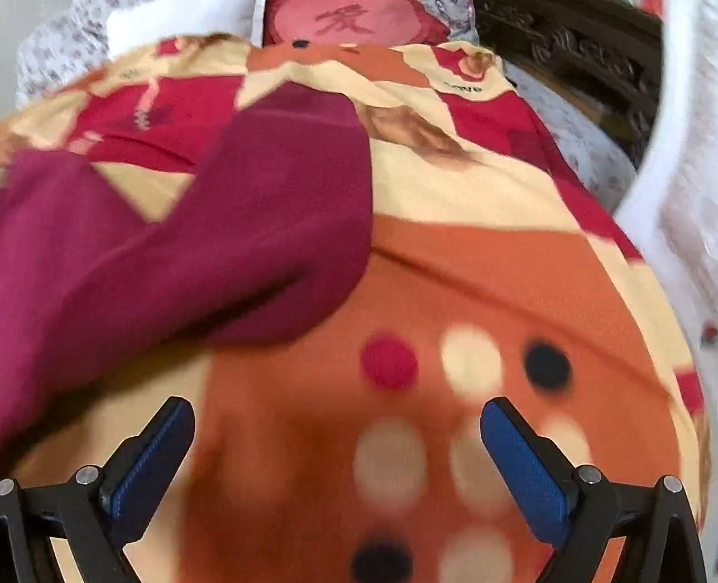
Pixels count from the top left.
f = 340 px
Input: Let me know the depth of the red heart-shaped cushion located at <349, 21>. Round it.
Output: Roughly 57 centimeters.
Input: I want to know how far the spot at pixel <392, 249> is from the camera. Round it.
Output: Roughly 19 centimeters.
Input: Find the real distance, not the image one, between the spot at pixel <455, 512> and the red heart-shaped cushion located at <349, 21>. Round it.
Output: Roughly 81 centimeters.
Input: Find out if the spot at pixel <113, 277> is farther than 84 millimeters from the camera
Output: Yes.
